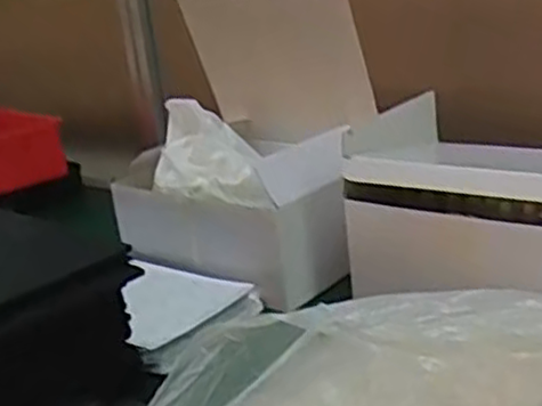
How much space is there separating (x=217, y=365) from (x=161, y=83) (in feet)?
2.769

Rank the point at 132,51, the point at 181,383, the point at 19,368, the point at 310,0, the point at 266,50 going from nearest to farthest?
the point at 181,383, the point at 19,368, the point at 310,0, the point at 266,50, the point at 132,51

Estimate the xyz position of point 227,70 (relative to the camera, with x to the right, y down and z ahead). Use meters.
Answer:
(-0.052, -0.160, 0.989)

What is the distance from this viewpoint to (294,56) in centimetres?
93.0

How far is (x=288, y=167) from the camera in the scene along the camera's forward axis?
0.818 metres

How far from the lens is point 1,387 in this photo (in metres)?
0.579

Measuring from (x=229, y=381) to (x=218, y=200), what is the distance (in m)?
0.387

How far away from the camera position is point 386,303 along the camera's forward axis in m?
0.403

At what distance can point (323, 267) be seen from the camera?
2.679 ft

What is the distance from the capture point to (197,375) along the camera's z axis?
431mm

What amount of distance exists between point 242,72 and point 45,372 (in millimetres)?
488

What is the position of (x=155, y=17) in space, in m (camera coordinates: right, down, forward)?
(-0.165, -0.266, 1.190)

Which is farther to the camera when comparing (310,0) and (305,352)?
(310,0)

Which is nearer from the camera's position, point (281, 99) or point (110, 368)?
point (110, 368)

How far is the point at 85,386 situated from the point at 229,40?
1.539 feet

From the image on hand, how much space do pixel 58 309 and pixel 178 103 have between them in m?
0.345

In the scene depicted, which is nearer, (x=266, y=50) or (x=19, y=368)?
(x=19, y=368)

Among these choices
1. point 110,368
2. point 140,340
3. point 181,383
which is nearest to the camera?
point 181,383

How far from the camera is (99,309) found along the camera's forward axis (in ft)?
2.083

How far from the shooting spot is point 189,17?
95.6 cm

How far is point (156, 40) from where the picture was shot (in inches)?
47.26

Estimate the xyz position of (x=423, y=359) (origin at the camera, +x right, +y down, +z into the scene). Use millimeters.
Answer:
(70, 72, 371)

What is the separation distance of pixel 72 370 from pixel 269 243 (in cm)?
23.2
